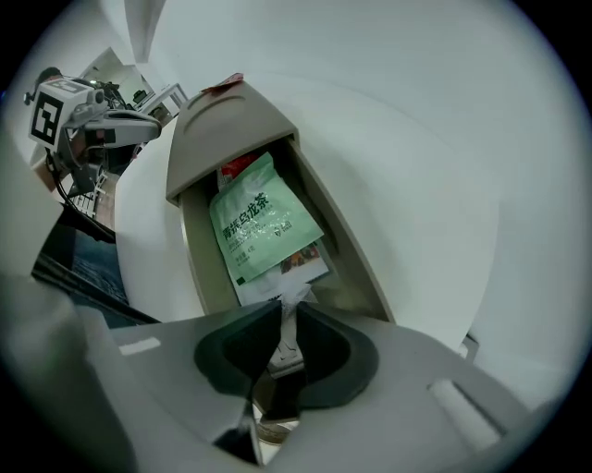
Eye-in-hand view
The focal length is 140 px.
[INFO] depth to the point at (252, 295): 0.117 m
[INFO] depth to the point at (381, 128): 0.184 m
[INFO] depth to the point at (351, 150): 0.173 m
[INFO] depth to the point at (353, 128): 0.186 m
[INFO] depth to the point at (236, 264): 0.121 m
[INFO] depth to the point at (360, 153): 0.171 m
